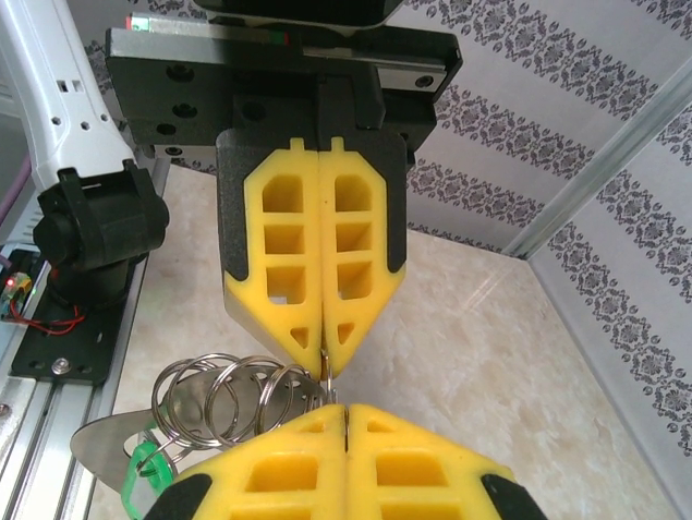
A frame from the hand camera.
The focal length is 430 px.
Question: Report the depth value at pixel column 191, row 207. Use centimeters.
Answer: 56.9 centimetres

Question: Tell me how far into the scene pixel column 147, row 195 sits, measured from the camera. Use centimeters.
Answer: 35.3 centimetres

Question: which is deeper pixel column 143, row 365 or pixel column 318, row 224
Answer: pixel column 143, row 365

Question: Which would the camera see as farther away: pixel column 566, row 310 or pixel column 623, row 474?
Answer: pixel column 566, row 310

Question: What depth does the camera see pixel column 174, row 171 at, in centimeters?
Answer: 60.3 centimetres

